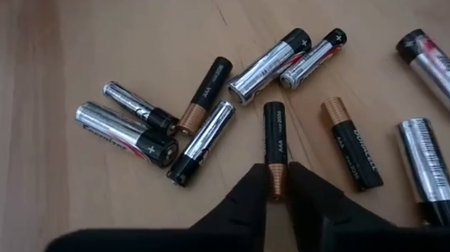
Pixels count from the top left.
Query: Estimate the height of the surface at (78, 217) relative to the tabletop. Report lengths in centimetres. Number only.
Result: 0.0
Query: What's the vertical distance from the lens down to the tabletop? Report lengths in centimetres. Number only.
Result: 11.0
